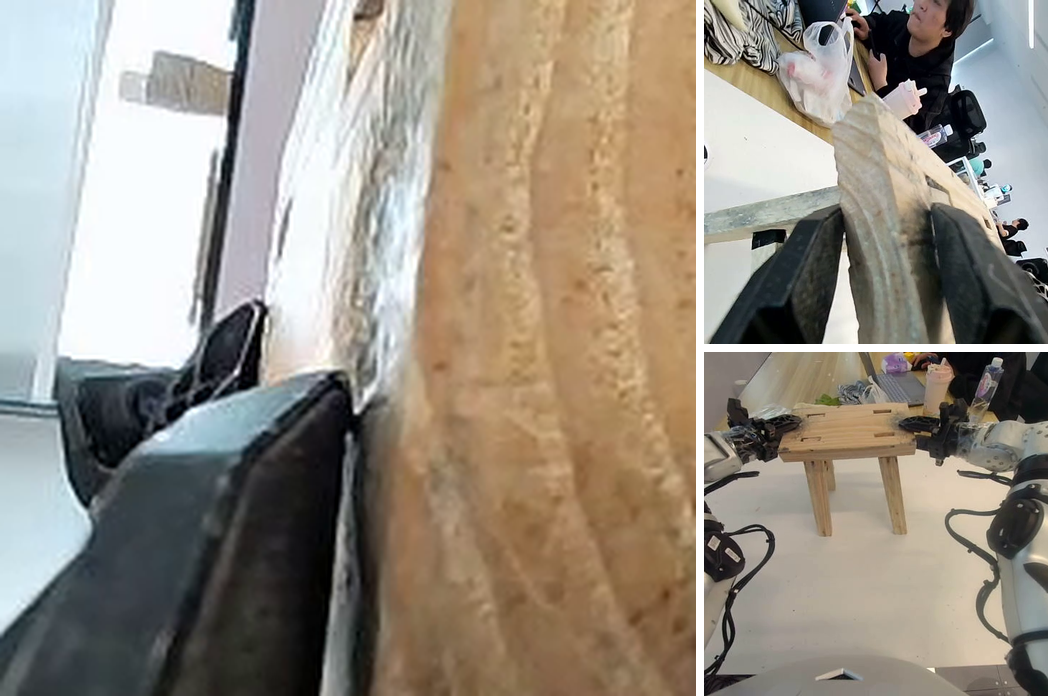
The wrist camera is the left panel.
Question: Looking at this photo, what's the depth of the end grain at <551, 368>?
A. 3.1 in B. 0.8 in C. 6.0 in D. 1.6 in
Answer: A

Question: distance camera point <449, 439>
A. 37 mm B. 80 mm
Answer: B

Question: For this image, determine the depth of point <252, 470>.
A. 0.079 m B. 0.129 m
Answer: A

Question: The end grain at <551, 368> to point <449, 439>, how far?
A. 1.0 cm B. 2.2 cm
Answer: A

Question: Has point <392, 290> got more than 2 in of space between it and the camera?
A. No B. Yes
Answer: B

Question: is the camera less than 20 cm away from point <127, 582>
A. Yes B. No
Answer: A

